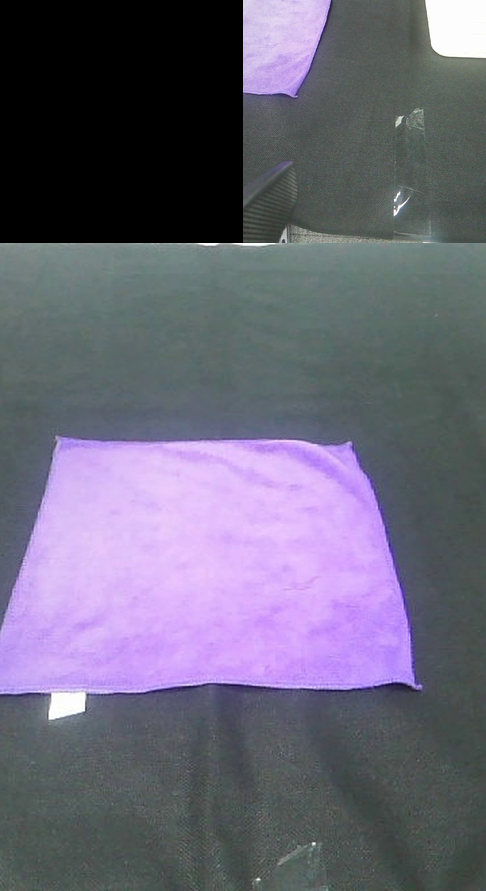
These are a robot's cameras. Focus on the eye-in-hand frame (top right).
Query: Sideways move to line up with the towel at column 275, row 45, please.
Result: 8.0 inches to the left to line up with the towel at column 275, row 45.
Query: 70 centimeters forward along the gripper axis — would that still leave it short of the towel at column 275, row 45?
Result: No.
